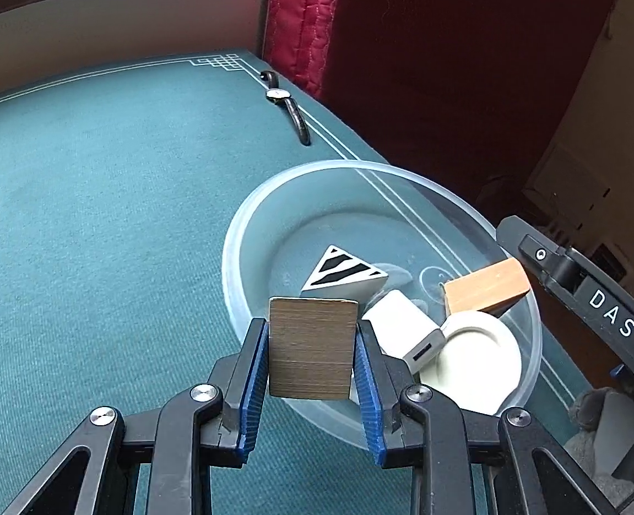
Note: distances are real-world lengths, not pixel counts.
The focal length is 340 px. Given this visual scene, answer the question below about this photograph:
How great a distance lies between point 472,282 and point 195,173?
234mm

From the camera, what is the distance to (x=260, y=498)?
13.4cm

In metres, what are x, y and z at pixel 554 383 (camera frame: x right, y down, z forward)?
(0.196, 0.107, 0.216)

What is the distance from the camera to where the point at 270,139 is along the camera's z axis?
1.074ft

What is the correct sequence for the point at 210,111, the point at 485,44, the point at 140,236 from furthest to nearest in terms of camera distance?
the point at 485,44, the point at 210,111, the point at 140,236

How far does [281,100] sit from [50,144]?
26.9 centimetres

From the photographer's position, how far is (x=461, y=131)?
2.245 ft

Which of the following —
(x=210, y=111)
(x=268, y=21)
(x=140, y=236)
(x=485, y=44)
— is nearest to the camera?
(x=140, y=236)

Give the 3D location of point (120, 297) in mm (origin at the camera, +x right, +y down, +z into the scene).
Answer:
(-120, 26, 182)

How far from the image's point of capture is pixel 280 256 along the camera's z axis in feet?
0.767

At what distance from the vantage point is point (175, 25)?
0.427 m

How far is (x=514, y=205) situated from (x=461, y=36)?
4.772 feet

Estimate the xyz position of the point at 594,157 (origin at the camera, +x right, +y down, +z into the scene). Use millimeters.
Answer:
(1495, -507, 1308)

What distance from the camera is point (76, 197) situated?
21.7 centimetres

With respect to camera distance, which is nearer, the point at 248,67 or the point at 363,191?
the point at 363,191

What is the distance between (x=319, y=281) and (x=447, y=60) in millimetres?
505

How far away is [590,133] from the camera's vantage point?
4.158ft

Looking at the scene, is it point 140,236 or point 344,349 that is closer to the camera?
point 344,349

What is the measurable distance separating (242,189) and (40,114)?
0.282 metres

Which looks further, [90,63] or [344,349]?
[90,63]

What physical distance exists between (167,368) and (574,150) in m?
2.030

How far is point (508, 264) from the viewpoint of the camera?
0.690ft

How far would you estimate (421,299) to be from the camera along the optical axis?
9.33 inches
